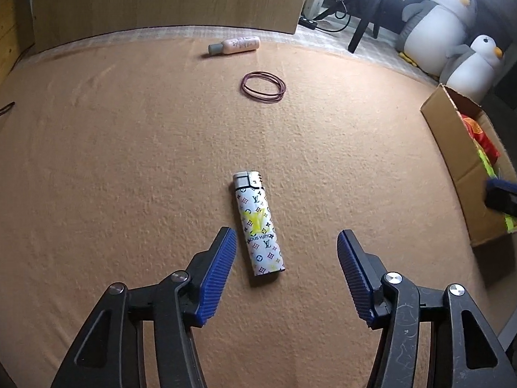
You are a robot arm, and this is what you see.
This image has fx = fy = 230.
[request] If both were identical tools, which would look smaller to this wrist camera, the patterned lighter or the small pink bottle near (235, 46)?
A: the patterned lighter
B: the small pink bottle
[reply] B
[request] With depth measured from the camera, does `depth(the patterned lighter) > depth(the small pink bottle near (235, 46))` hold?
A: no
B: yes
[reply] A
